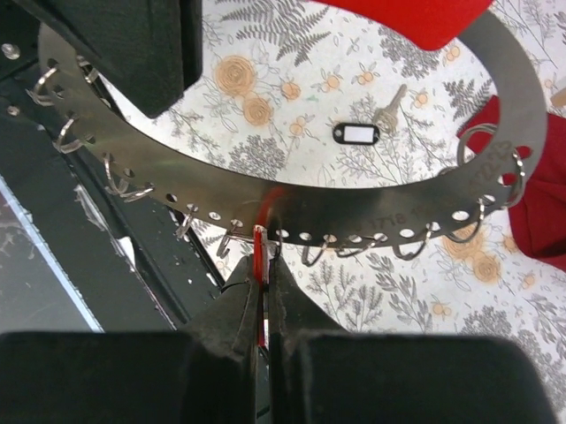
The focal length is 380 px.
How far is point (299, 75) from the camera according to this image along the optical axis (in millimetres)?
384

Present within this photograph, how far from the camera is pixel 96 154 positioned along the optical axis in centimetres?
12.2

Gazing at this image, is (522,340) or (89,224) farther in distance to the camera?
(522,340)

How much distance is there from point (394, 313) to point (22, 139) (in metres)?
0.41

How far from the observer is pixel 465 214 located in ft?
0.36

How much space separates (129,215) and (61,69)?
283mm

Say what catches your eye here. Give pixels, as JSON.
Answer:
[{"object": "keyring", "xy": [348, 213]}]

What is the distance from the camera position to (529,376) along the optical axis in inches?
1.30

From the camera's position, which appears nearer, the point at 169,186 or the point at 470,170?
the point at 470,170

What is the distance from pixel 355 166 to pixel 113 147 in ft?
1.00

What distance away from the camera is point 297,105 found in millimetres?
385

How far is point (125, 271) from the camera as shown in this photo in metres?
0.37

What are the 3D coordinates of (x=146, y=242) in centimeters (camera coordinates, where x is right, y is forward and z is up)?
(-13.6, 37.2, -3.0)

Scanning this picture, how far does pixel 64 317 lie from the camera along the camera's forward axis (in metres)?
0.36

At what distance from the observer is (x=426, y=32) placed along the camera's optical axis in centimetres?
7.8

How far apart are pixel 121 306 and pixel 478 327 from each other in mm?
373

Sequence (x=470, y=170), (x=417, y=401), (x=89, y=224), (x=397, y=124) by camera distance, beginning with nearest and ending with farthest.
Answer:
(x=417, y=401)
(x=470, y=170)
(x=89, y=224)
(x=397, y=124)

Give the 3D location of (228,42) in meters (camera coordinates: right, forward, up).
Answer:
(-0.054, 0.375, 0.167)
